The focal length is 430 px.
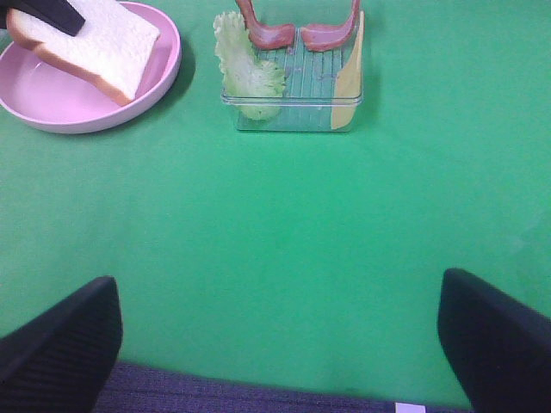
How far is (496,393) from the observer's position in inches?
3.76

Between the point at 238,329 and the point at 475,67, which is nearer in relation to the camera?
the point at 238,329

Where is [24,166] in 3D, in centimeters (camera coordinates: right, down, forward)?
(-24.9, -2.5, 43.3)

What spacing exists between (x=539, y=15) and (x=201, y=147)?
402 millimetres

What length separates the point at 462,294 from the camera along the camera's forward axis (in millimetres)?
107

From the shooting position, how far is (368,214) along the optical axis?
366 millimetres

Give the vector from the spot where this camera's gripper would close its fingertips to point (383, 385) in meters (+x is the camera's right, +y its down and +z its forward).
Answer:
(0.073, 0.100, 0.173)

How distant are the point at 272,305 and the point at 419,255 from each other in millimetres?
122

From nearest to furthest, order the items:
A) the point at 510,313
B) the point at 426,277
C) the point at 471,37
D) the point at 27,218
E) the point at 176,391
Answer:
the point at 510,313 → the point at 176,391 → the point at 426,277 → the point at 27,218 → the point at 471,37

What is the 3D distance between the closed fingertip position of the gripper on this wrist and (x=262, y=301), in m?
0.220

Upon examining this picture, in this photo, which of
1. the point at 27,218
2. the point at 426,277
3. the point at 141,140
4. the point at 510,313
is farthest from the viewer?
the point at 141,140

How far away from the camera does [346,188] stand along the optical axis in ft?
1.257

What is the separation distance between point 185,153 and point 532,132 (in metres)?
0.324

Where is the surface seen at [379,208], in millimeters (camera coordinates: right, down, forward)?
(89, 15, 369)

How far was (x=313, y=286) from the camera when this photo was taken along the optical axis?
1.101 feet

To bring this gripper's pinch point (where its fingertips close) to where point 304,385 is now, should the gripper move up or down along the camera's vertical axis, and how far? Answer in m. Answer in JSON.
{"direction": "down", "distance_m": 0.102}

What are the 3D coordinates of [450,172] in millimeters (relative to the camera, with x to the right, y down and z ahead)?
(155, -17, 382)

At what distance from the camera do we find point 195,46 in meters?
0.513

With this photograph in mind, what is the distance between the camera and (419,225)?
0.356m

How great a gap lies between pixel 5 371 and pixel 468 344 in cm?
9.8

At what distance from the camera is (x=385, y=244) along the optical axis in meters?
0.350

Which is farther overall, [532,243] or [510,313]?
[532,243]

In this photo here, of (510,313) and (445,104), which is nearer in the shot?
(510,313)

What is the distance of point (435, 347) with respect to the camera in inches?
11.94

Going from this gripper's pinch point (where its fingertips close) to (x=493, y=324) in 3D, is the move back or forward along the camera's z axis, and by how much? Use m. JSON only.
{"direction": "back", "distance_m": 0.025}

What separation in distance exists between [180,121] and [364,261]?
236mm

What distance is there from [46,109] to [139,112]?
4.09 inches
